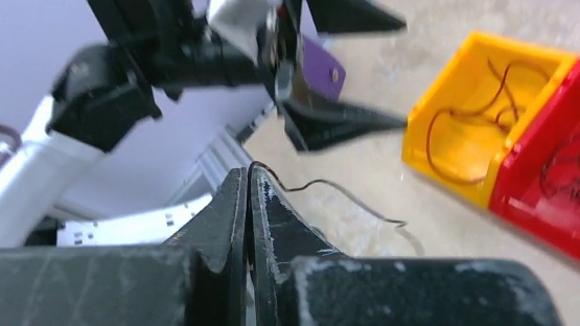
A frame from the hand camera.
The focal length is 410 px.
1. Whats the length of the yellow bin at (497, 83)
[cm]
18.1 centimeters
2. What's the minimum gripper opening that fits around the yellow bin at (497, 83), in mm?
116 millimeters
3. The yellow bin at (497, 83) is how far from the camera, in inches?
20.6 inches
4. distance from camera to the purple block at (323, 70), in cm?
66.5 centimeters
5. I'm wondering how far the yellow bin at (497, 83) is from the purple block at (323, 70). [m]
0.249 meters
